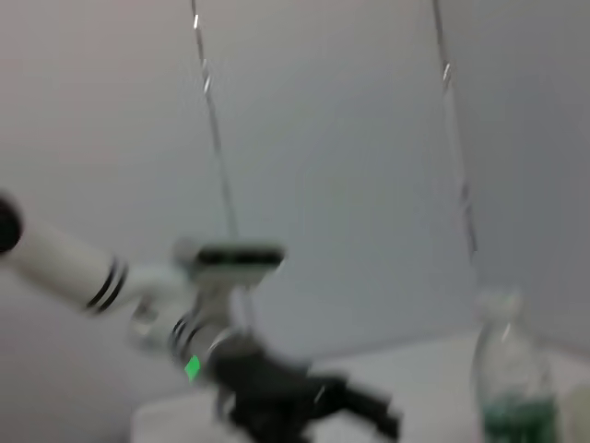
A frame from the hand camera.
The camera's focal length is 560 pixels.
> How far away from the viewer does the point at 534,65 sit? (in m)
0.760 m.
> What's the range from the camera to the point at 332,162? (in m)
0.937 m.
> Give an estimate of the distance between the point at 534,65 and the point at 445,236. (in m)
0.328 m.
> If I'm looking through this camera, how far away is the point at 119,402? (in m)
0.858 m.
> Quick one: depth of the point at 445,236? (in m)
0.980 m.
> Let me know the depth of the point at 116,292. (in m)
0.565 m.
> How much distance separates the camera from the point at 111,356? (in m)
0.854 m.
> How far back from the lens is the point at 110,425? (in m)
0.857 m.
